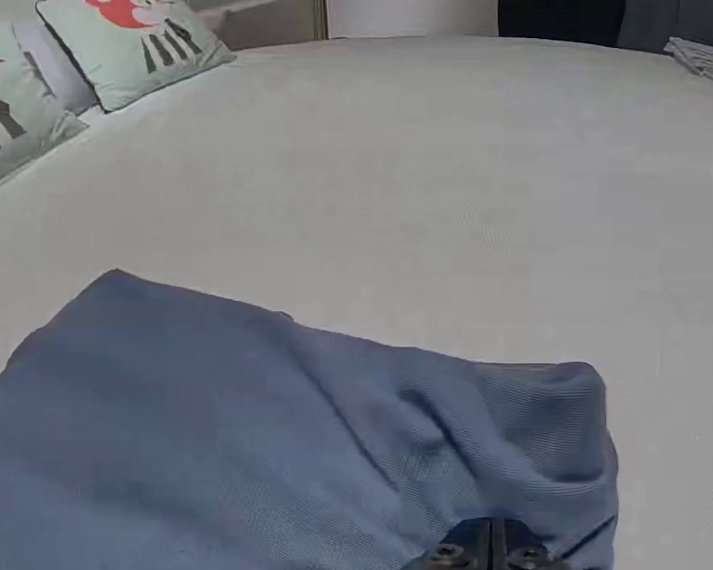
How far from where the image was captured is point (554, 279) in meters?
0.20

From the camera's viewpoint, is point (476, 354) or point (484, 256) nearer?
point (476, 354)

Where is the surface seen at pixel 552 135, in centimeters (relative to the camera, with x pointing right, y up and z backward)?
(16.6, 13.7, -37.2)

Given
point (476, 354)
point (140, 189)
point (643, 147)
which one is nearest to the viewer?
point (476, 354)

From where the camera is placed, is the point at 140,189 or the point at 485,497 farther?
the point at 140,189

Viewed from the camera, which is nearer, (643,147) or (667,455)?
(667,455)

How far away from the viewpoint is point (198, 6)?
5.653 ft

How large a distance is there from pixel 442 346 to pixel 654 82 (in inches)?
26.79

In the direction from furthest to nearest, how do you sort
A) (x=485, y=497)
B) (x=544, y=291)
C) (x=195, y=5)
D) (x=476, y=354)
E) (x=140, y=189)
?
(x=195, y=5)
(x=140, y=189)
(x=544, y=291)
(x=476, y=354)
(x=485, y=497)

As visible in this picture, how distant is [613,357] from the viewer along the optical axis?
15.7 centimetres

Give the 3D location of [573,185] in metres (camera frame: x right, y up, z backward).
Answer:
(0.142, 0.070, -0.283)

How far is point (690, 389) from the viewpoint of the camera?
0.14 metres

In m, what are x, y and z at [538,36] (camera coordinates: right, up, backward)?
(0.606, 0.946, -1.477)

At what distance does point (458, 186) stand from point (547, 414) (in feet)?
0.68

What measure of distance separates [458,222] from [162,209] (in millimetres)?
231

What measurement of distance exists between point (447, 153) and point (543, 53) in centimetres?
63.3

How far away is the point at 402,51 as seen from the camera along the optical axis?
2.885 feet

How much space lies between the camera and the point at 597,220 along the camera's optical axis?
0.793ft

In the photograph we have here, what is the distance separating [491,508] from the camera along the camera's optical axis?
0.353 ft

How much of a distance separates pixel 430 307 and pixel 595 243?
0.10 metres

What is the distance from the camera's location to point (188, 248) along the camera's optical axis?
286mm

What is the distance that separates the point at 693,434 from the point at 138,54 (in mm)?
1166

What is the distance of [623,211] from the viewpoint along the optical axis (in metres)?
0.25
